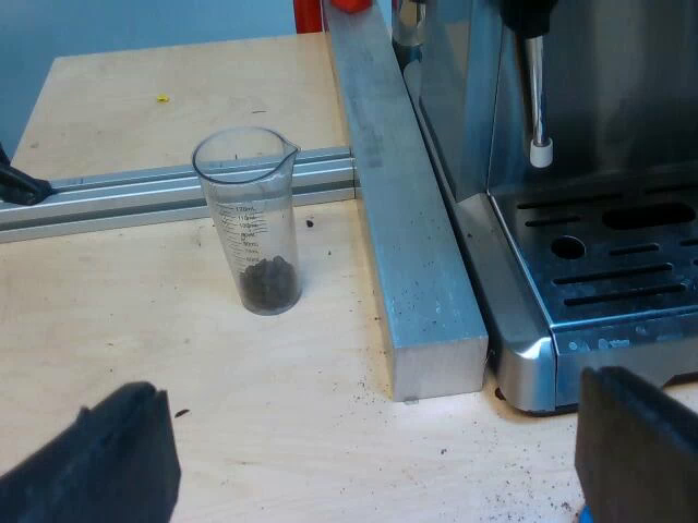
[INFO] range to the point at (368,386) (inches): 15.1
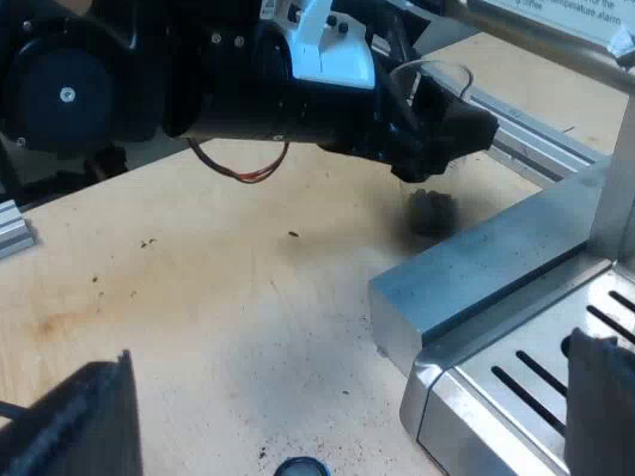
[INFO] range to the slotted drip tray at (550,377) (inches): 13.0
